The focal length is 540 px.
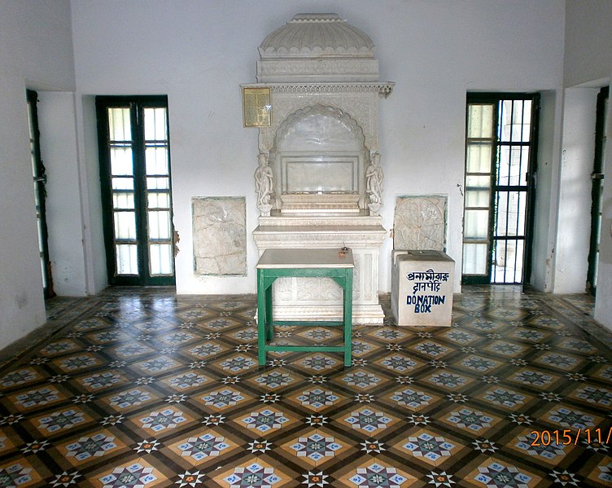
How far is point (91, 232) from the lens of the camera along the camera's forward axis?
7195mm

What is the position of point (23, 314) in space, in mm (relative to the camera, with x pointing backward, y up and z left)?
(-5613, -735, 2935)

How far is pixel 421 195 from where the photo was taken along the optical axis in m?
7.05

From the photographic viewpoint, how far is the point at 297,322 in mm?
5488

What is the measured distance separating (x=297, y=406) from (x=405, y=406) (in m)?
0.81

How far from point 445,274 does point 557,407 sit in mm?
2015

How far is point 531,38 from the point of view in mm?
6785

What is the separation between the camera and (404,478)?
3203 mm

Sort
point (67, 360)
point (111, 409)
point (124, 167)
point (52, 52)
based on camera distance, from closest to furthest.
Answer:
point (111, 409) < point (67, 360) < point (52, 52) < point (124, 167)

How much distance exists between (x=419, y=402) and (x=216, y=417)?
1.53m

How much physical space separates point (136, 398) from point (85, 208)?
3664mm

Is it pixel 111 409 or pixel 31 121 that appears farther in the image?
pixel 31 121

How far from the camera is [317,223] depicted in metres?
6.26

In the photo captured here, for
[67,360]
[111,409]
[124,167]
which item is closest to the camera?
[111,409]

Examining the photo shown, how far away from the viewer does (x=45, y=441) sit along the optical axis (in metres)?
3.62

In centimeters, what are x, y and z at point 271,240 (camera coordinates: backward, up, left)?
(-604, 4, 39)

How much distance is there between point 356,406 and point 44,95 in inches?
218

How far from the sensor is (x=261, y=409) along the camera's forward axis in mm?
4035

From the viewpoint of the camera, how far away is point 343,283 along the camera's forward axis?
15.9 ft

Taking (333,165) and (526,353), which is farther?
(333,165)

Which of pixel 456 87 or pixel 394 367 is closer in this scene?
pixel 394 367

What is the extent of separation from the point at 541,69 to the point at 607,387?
13.8 feet

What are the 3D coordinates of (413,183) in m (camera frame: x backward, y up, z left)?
(-7.04, 0.78, -1.39)
